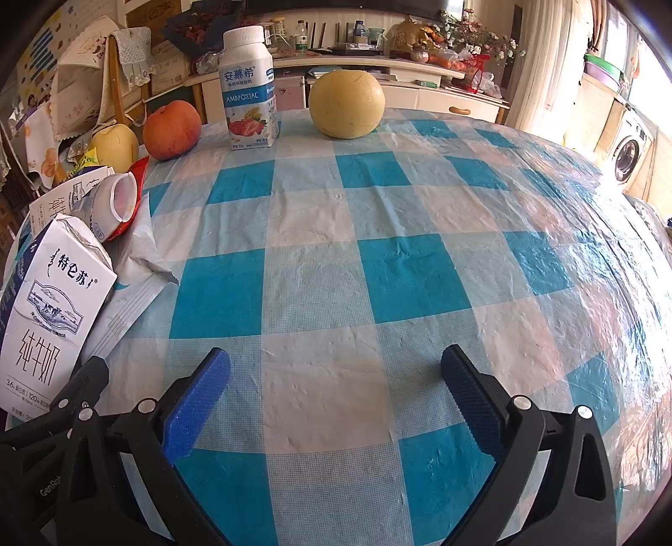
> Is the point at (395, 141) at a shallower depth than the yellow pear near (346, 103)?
No
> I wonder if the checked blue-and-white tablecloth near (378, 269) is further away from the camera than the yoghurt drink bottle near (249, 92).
No
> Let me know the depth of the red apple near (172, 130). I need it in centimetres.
21 centimetres
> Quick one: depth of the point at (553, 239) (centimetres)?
17 centimetres
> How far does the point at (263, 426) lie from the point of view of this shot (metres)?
0.10 metres
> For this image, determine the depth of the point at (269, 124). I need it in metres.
0.22 metres
